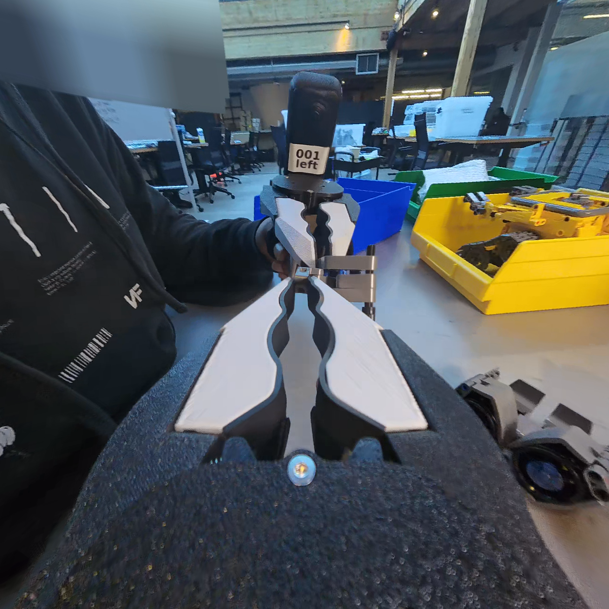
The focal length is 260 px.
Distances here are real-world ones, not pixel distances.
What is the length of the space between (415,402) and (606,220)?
420 millimetres

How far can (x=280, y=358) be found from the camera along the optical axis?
0.28m

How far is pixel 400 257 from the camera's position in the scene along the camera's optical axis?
0.49 m

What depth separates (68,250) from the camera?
19.3 centimetres

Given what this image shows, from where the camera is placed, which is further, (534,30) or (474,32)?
(534,30)

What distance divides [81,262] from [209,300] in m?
0.17

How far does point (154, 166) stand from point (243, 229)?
3628mm

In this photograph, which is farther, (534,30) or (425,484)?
(534,30)

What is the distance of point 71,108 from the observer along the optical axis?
244mm

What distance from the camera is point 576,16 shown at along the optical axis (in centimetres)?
380.0

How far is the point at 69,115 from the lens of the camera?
0.794ft

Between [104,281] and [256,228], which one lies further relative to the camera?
[256,228]

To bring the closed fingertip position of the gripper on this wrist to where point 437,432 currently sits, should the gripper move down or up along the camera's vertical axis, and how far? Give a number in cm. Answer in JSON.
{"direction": "down", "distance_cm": 4.6}

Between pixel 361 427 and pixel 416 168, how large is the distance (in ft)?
12.80

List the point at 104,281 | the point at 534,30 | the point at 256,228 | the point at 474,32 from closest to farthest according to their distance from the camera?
the point at 104,281, the point at 256,228, the point at 474,32, the point at 534,30

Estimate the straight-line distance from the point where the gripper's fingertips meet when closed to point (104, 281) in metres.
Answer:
0.18

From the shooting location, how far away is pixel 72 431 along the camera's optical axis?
6.41 inches

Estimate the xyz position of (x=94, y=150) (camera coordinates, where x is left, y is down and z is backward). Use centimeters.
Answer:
(21.5, -15.7, -26.1)

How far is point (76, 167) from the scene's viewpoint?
0.23 metres

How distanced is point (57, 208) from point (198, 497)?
24.5 cm

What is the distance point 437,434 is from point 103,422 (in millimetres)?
216

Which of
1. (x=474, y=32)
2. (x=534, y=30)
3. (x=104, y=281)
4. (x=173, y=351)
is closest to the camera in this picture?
(x=104, y=281)

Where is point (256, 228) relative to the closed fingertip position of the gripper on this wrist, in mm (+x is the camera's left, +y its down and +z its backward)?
(62, -84, -178)

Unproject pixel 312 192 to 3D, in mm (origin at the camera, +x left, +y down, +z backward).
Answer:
(-8, -105, -239)

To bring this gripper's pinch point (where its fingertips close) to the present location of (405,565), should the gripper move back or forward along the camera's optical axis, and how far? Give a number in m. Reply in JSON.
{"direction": "back", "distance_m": 0.112}

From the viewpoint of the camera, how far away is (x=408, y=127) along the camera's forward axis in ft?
13.87

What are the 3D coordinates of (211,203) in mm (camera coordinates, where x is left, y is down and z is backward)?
(1451, -1564, -3968)
